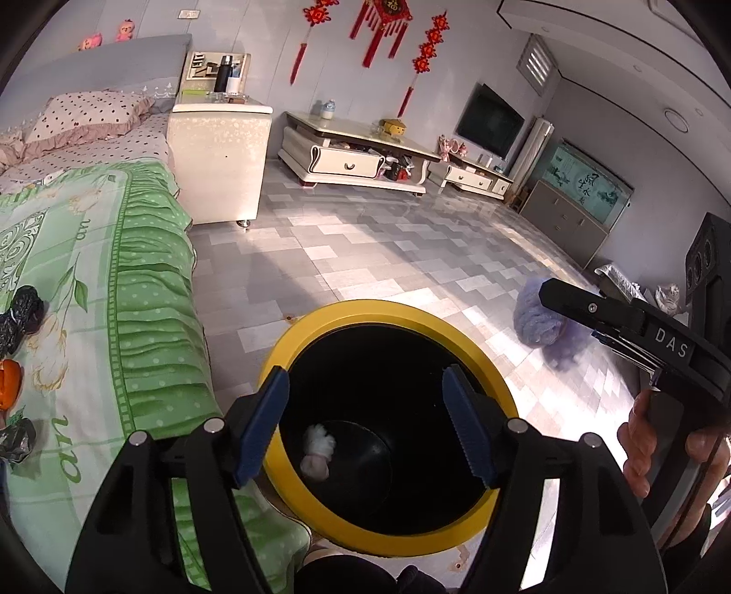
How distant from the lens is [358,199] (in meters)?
1.999

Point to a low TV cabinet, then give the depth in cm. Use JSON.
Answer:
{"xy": [355, 156], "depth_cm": 187.4}

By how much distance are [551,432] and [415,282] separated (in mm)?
1004

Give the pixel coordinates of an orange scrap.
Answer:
[9, 381]

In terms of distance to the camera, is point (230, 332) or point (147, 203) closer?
point (147, 203)

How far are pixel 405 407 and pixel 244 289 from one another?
82.5cm

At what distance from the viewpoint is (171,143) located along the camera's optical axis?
30.58 inches

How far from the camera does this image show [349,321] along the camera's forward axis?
30.6 cm

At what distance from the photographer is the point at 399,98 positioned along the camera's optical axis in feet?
7.692

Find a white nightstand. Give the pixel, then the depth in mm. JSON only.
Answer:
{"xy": [219, 151], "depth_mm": 928}

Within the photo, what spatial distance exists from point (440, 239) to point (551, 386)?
49.50 inches

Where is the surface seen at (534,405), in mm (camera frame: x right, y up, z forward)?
(749, -488, 1026)

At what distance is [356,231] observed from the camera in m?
1.606

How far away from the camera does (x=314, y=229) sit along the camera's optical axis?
1468mm

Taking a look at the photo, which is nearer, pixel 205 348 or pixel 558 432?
pixel 205 348

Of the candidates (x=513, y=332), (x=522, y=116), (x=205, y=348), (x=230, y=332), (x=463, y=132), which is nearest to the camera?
(x=205, y=348)

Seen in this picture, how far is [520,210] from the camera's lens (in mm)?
4130

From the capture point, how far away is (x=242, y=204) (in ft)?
3.858

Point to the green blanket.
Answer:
(114,283)

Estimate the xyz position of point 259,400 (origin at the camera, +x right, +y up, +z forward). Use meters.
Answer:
(-0.040, -0.039, 0.095)

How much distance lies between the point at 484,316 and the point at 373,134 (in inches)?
66.26
